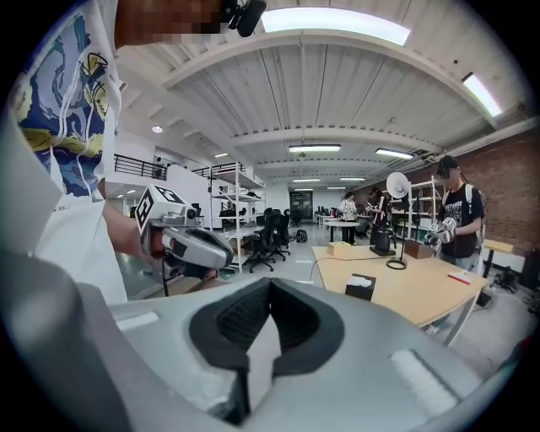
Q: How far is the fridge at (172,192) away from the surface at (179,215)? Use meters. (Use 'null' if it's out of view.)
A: null
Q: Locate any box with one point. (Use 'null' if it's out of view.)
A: (360,288)
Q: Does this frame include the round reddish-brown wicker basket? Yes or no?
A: No
